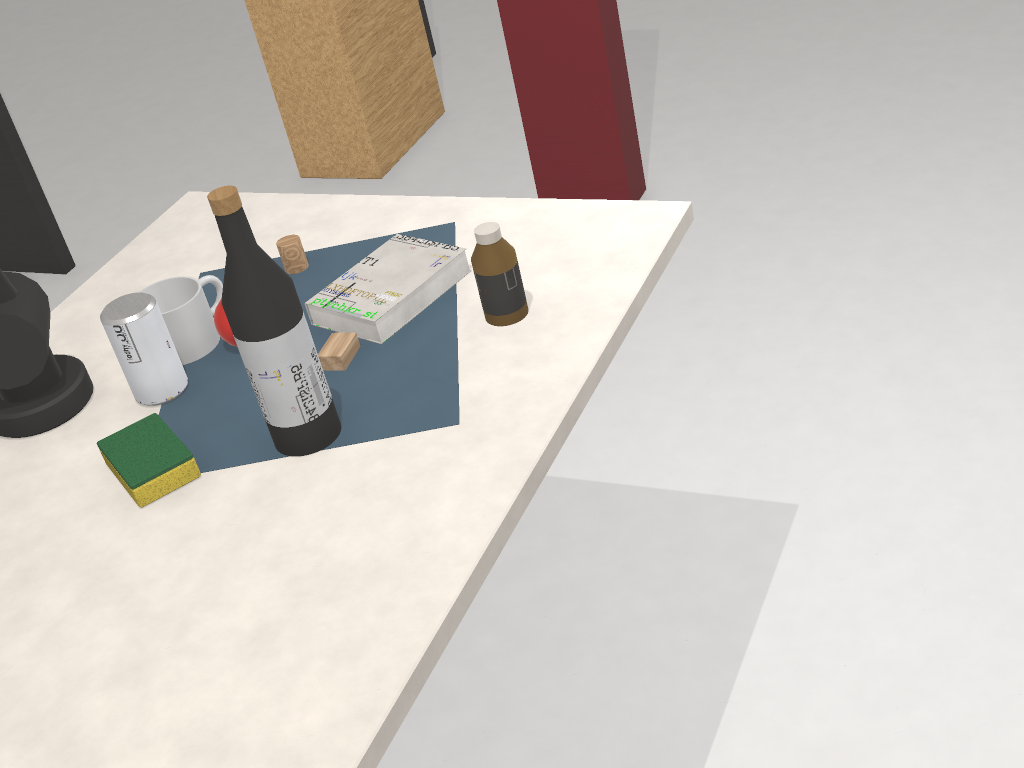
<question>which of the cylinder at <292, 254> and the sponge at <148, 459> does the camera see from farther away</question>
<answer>The cylinder is the farther one.</answer>
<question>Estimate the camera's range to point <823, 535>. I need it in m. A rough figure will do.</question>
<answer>It's roughly 2.4 meters from the lens.</answer>
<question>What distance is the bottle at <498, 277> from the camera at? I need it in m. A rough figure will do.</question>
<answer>I'd estimate 1.6 meters.</answer>
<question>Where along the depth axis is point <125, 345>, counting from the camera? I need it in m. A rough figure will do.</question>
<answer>The depth is 1.6 meters.</answer>
